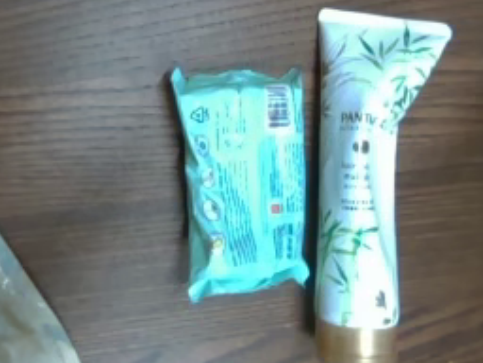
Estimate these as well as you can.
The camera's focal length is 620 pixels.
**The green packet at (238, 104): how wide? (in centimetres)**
Best guess: 6.9 cm.

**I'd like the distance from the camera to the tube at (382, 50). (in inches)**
14.1 in, roughly.

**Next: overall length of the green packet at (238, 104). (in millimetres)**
Probably 124 mm.

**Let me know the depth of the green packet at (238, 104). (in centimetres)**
Roughly 34.6 cm.

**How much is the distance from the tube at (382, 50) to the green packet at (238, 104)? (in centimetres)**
It's about 9.3 cm.

